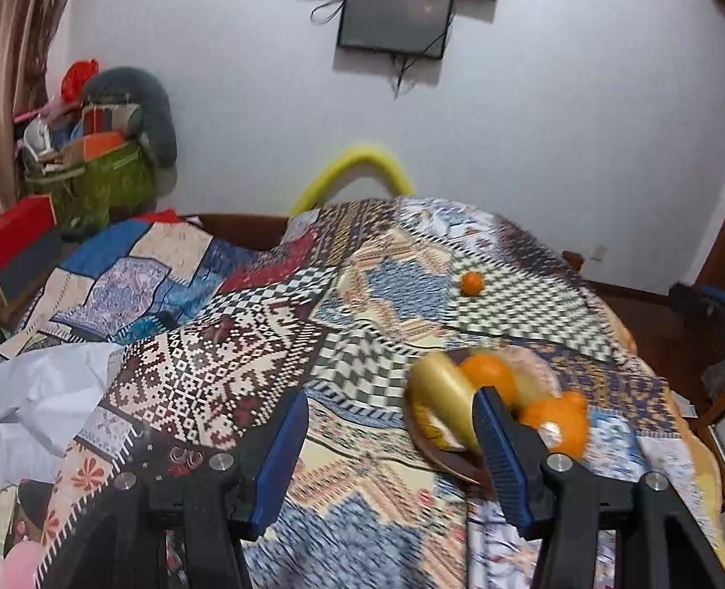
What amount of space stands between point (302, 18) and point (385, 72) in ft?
1.346

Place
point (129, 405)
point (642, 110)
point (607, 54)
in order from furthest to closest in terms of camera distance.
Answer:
point (642, 110) > point (607, 54) > point (129, 405)

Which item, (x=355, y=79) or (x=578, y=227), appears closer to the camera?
(x=355, y=79)

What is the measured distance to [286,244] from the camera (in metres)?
0.636

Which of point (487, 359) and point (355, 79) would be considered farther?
point (355, 79)

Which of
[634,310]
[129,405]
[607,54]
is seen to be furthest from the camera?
[634,310]

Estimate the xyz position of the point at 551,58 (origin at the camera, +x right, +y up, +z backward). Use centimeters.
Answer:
(74.2, 97.9, -102.7)

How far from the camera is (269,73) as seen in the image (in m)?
1.166

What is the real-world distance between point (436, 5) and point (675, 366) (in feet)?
6.534

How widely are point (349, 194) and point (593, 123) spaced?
1146 mm

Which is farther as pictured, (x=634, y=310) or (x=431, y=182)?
(x=634, y=310)

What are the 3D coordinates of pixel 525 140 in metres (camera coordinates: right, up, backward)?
(0.676, 0.661, -1.262)

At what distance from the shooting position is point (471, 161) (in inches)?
52.94

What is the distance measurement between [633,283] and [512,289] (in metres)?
1.760

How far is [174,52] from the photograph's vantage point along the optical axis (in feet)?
3.530

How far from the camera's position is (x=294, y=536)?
195mm

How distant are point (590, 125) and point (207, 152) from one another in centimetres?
169.7

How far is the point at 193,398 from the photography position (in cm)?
29.5

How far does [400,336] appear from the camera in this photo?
1.358 ft

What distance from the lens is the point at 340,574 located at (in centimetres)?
17.8

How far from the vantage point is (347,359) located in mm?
338

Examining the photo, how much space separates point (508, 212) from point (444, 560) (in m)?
1.522

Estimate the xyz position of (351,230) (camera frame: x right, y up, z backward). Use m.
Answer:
(-0.021, 0.116, -0.627)
